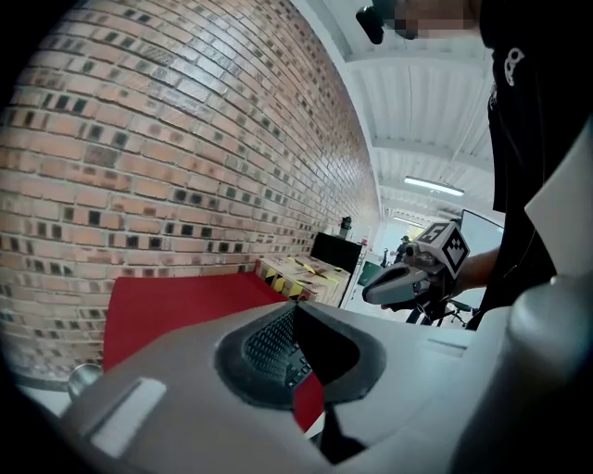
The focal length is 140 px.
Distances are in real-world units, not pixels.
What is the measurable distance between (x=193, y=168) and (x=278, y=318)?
54.1cm

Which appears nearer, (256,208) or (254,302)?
(254,302)

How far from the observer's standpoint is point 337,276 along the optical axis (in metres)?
0.90

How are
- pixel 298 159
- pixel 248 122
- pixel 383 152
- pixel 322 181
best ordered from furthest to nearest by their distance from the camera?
pixel 383 152 → pixel 322 181 → pixel 298 159 → pixel 248 122

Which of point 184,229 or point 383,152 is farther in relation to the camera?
point 383,152

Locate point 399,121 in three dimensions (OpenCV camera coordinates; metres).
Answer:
(1.515, -1.647, 1.431)

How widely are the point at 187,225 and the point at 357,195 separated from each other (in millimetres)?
2070

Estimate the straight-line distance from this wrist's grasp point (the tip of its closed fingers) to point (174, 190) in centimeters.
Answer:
52.7

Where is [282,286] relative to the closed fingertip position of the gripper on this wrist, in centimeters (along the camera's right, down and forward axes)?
(-7.4, 19.6, 53.0)

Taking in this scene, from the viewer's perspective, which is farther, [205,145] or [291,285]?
[291,285]

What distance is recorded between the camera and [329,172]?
111.7 cm

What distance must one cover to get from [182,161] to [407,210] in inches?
226.80

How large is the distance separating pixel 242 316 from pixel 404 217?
242.75 inches

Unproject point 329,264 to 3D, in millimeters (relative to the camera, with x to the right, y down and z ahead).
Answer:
(276, 251, 1129)

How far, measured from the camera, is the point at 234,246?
63.4 centimetres

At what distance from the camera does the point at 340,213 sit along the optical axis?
1579mm

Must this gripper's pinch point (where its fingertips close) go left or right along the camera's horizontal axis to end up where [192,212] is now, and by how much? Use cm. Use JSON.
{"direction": "left", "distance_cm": 38.6}

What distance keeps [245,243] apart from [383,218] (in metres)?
5.79

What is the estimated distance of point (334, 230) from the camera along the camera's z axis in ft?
4.22

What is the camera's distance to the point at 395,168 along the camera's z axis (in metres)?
2.71

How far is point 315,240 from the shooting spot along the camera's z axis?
4.142 feet

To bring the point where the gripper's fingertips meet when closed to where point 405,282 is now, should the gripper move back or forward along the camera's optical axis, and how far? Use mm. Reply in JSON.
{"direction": "forward", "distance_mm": 71}

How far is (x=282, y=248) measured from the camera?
0.92 meters

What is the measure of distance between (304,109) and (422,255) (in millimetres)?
943

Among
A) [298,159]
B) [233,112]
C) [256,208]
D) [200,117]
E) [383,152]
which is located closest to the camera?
[200,117]

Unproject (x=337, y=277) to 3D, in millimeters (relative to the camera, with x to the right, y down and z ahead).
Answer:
(277, 288, 890)

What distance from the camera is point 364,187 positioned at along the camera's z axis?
2.19 meters
